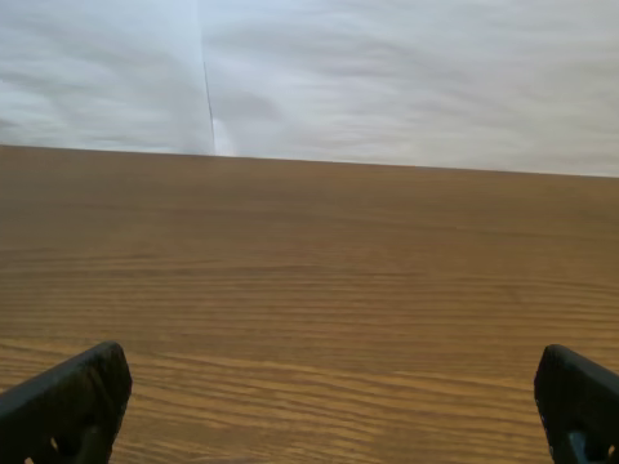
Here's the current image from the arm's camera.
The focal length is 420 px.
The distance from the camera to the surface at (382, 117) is 591 mm.
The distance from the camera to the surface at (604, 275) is 401 mm.
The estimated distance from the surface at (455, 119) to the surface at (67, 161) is 569 mm.
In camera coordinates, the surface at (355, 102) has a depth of 584 mm.
